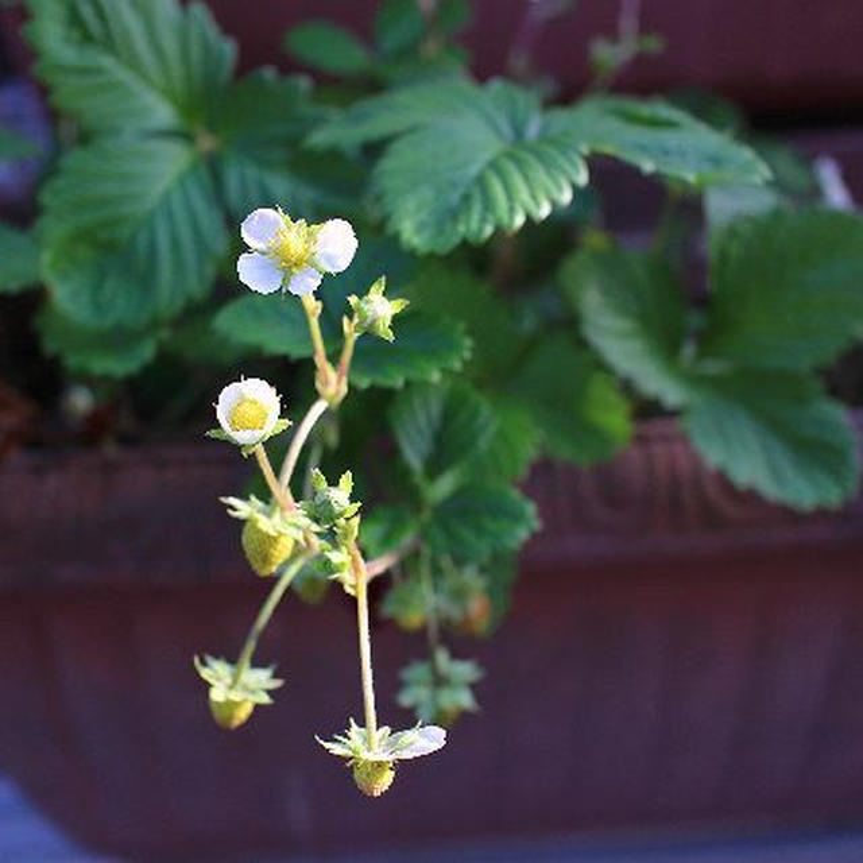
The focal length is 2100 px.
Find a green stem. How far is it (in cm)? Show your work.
Location: (366, 647)
Edges: (352, 542), (374, 747)
Span in the image = √((374 - 352)² + (747 - 542)²) = 206 px
Actual span ≈ 2.8 cm
Depth = focal length · actual span / span in the image = 2100 · 2.8 / 206 = 28.5 cm
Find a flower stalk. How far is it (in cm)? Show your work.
Location: (267, 614)
Edges: (233, 684), (301, 554)
Span in the image = √((301 - 233)² + (684 - 554)²) = 147 px
Actual span ≈ 2.1 cm
Depth = focal length · actual span / span in the image = 2100 · 2.1 / 147 = 30.0 cm
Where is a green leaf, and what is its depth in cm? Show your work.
Location: (460, 159)
Edges: (312, 140), (584, 175)
Span in the image = √((584 - 312)² + (175 - 140)²) = 274 px
Actual span ≈ 4.7 cm
Depth = focal length · actual span / span in the image = 2100 · 4.7 / 274 = 36.0 cm
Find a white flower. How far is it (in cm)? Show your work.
Location: (291, 251)
Edges: (240, 255), (356, 246)
Span in the image = √((356 - 240)² + (255 - 246)²) = 116 px
Actual span ≈ 1.6 cm
Depth = focal length · actual span / span in the image = 2100 · 1.6 / 116 = 29.0 cm
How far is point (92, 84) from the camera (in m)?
0.394
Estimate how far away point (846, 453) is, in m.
0.390
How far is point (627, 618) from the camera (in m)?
0.427
